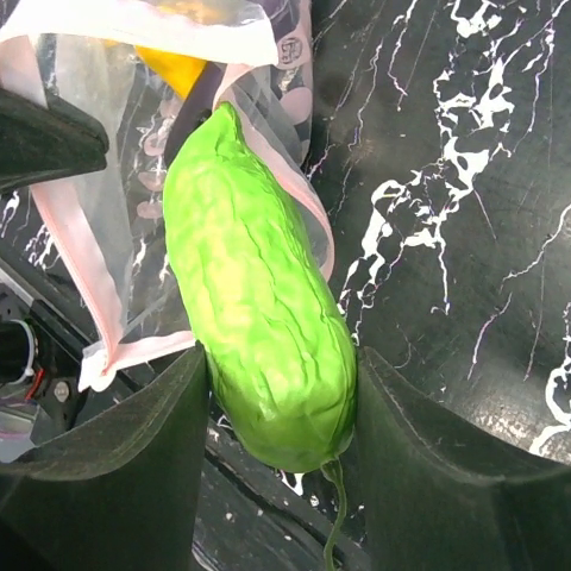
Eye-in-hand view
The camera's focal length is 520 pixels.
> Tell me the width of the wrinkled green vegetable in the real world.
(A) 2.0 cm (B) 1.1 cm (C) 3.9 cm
C
